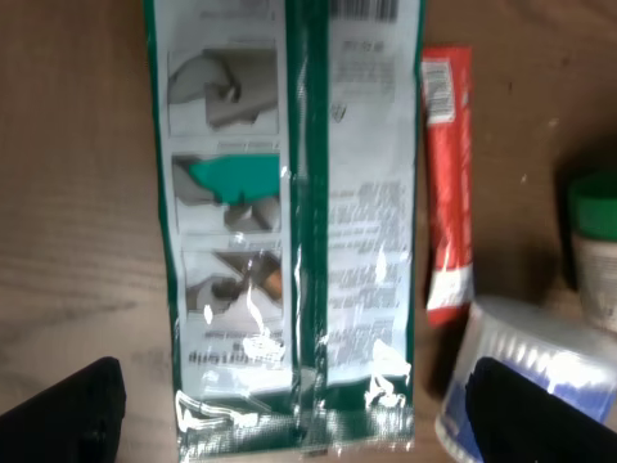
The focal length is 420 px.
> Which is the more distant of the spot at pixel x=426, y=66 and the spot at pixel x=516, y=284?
the spot at pixel x=516, y=284
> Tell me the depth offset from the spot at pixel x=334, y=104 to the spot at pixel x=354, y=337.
~33 millimeters
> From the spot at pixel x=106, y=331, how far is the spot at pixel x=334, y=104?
~167 millimeters
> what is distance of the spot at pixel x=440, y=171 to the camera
~231 millimeters
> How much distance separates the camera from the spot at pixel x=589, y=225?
~233 millimeters
